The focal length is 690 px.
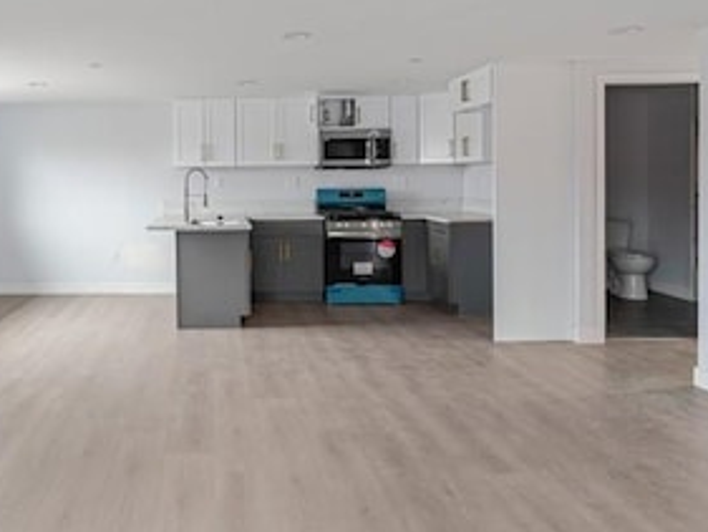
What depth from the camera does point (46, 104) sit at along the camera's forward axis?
23.8 feet

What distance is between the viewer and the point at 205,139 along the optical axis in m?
7.40

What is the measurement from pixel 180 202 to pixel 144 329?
2.15 metres

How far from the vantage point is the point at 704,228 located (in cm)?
497

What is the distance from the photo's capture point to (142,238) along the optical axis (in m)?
7.72

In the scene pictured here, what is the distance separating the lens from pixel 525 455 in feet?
12.2

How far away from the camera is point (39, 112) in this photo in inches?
288

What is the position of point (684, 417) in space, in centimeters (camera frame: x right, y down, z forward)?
(174, 80, 446)

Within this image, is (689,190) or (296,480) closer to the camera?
(296,480)

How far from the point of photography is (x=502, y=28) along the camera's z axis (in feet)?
14.5

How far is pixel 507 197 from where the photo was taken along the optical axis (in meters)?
5.95

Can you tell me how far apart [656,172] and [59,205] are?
21.8 ft

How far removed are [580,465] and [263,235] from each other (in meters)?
4.54

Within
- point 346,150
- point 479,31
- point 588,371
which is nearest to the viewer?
point 479,31

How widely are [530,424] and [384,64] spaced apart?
2.92 meters

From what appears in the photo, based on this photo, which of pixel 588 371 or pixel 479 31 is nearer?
pixel 479 31

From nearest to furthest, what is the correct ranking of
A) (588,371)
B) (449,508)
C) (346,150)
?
(449,508) < (588,371) < (346,150)

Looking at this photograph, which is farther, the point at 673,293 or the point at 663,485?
the point at 673,293

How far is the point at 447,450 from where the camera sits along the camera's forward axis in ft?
12.2

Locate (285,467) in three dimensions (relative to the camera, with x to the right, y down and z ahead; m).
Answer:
(-0.35, 0.92, 3.36)

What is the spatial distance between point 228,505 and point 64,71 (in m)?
3.75

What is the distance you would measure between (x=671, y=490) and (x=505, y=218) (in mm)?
2868

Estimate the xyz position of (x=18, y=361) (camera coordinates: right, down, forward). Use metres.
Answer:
(-2.48, 0.72, 4.84)
